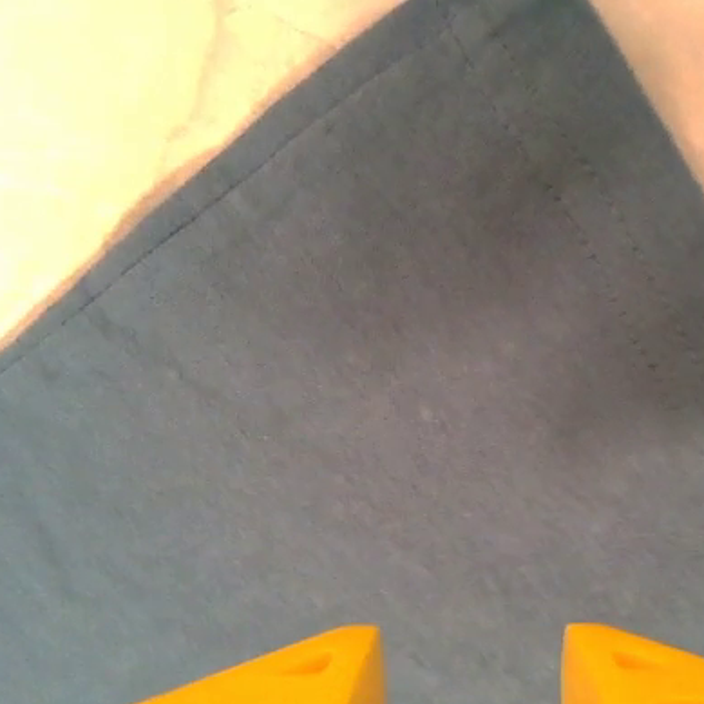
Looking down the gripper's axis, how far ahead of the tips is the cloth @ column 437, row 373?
That'd be 0.046 meters.
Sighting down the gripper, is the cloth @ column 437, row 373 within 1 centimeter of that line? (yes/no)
no
